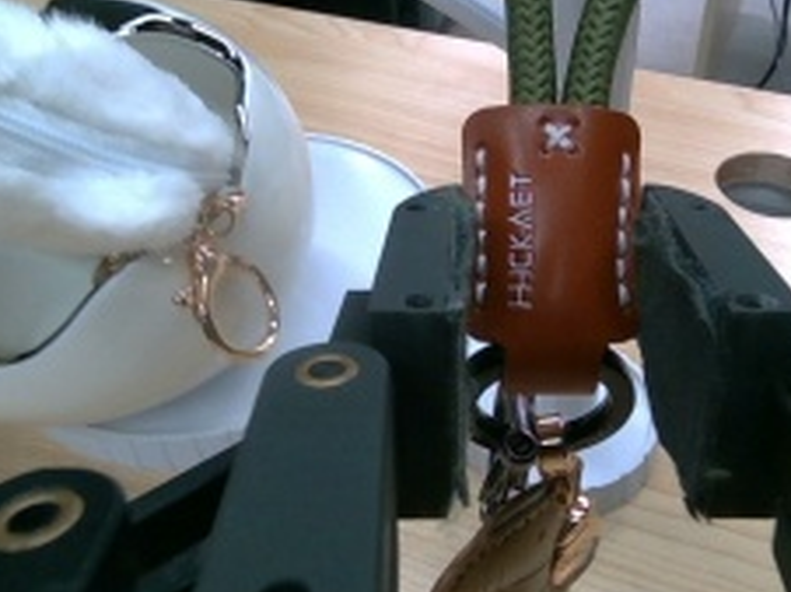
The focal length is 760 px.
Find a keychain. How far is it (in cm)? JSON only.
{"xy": [551, 250], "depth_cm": 9.6}
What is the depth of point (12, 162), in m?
0.141
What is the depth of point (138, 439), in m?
0.234
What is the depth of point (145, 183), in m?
0.155
